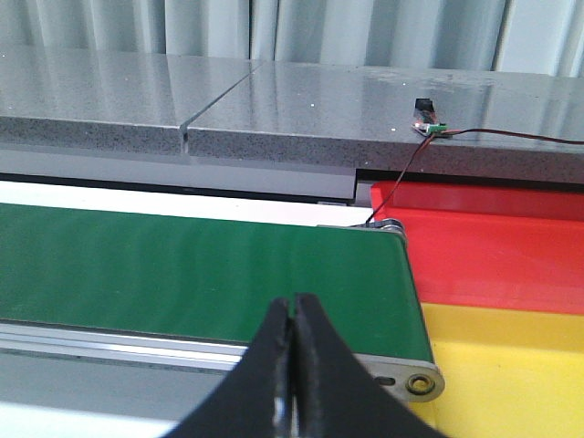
Q1. i need the depth for the spot at pixel column 85, row 377
Use centimeters.
A1. 32.8 centimeters.

Q2. How far away does the spot at pixel column 411, row 74 sit from the point where this was shot (centimeters)?
A2. 101.5 centimeters.

Q3. From where this photo was taken, how far away is the spot at pixel column 545, row 355 (centimeters)?
A3. 36.0 centimeters.

Q4. Range to the spot at pixel column 526, row 162 (centimeters)?
A4. 53.7 centimeters.

